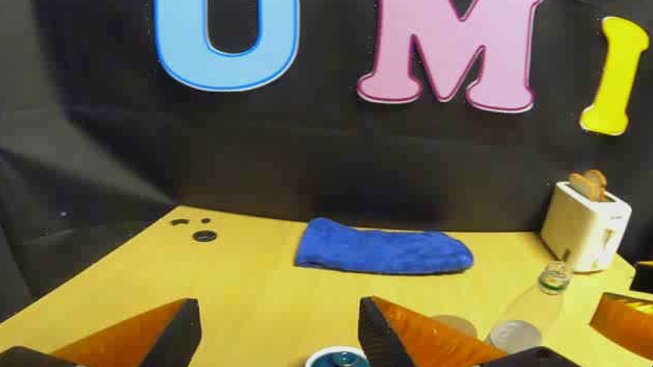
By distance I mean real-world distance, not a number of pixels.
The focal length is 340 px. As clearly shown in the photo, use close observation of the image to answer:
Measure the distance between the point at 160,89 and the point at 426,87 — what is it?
529mm

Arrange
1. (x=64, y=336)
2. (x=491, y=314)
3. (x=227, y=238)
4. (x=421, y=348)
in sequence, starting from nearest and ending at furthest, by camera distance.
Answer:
(x=421, y=348), (x=64, y=336), (x=491, y=314), (x=227, y=238)

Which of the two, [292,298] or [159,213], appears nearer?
[292,298]

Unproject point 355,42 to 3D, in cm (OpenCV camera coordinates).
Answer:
(5.8, -28.0, 53.5)

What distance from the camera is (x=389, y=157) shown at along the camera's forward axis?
648 mm

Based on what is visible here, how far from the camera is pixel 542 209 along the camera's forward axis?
27.41 inches

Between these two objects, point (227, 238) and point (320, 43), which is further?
point (227, 238)

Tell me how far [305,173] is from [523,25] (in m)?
0.564

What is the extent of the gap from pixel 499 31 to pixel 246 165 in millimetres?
597

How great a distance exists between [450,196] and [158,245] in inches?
24.66

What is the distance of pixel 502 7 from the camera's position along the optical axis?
0.472 meters

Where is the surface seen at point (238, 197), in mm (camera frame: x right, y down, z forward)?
(-198, 39, 730)

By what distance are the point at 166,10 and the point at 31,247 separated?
0.736 metres

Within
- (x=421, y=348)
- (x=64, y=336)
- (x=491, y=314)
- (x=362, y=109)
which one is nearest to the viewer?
(x=421, y=348)

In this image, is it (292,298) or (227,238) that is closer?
(292,298)

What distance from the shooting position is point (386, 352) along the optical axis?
0.115m

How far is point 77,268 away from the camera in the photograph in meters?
0.682

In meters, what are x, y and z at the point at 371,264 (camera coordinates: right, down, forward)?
(0.088, 0.172, 0.603)

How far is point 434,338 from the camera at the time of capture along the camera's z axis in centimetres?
11.2

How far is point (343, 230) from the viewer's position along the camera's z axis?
710 mm

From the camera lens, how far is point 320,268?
1.977ft

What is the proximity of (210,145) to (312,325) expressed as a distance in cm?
45.2

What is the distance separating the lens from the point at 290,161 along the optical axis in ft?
2.170
